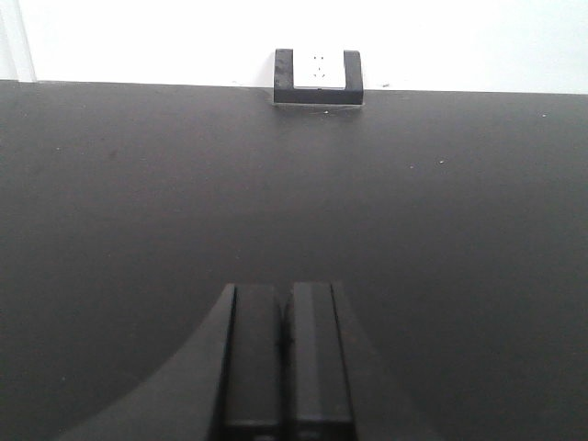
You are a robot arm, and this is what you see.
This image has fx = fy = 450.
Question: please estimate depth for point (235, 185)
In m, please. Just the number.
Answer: 0.493

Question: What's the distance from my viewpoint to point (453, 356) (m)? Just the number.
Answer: 0.296

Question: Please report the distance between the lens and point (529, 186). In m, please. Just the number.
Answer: 0.509

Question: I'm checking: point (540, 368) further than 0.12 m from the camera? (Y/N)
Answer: Y

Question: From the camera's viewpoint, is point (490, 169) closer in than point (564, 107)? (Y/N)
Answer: Y

